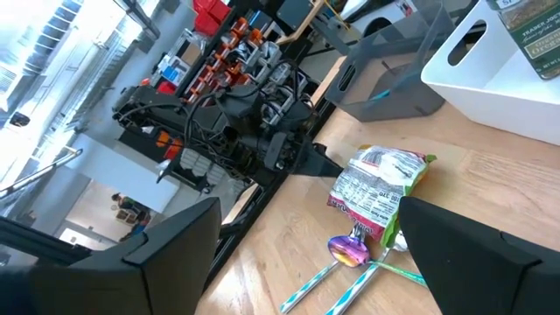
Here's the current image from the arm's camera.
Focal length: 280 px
Question: Does forward motion of 36 centimeters put the gripper's fingertips on the near side of the point level with the white bin located at (502, 109)? Answer in JSON.
Answer: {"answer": false}

Question: Ignoring horizontal offset, is the snack bag located at (381, 174) down or up from the green-lidded spice jar in the frame? Answer in JSON.
Answer: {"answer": "down"}

Question: Which 3D move takes the snack bag located at (381, 174) to the white bin located at (502, 109), stated as camera left/right, up/down and forward/back distances? In centimeters, please. Use signs: + is right and up and forward. Answer in JSON.
Answer: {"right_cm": 6.6, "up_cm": 6.2, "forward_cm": -11.2}

Question: The green-lidded spice jar right of hand? Answer in JSON.
Answer: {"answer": true}

Question: Destination is the snack bag located at (381, 174). Moving the green-lidded spice jar there: closer to the camera or farther from the camera? Answer in JSON.
Answer: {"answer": "farther"}

